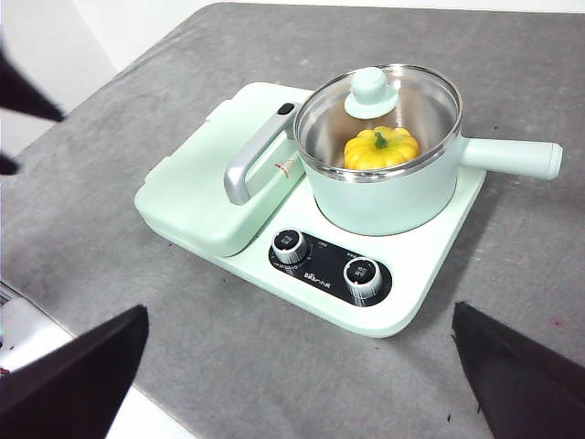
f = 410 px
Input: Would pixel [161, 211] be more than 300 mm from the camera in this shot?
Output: Yes
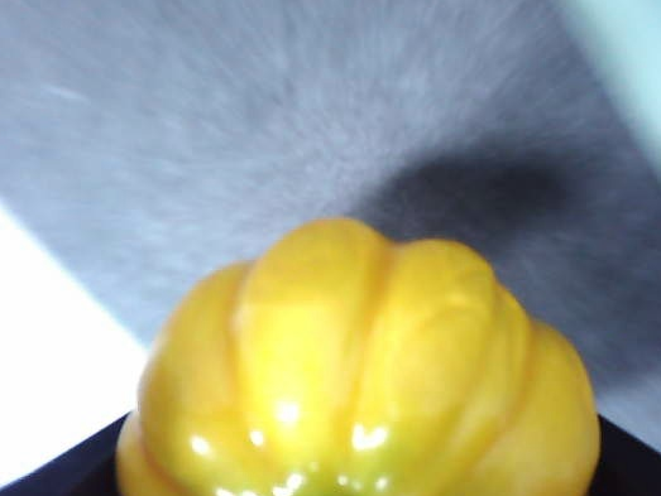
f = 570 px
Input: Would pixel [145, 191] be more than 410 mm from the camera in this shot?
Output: No
